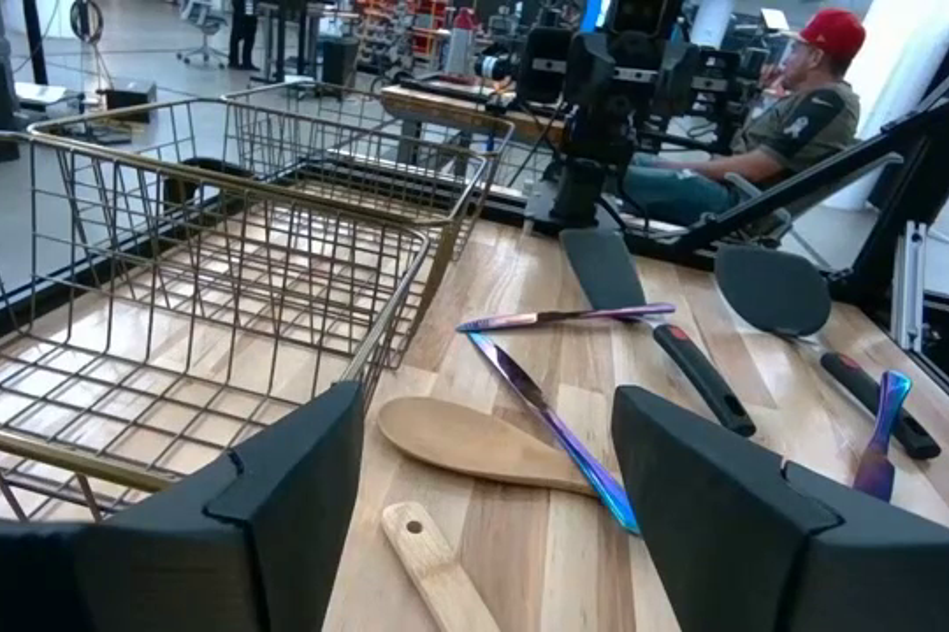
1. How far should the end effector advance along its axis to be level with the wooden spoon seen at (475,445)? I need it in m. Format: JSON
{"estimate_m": 0.210}
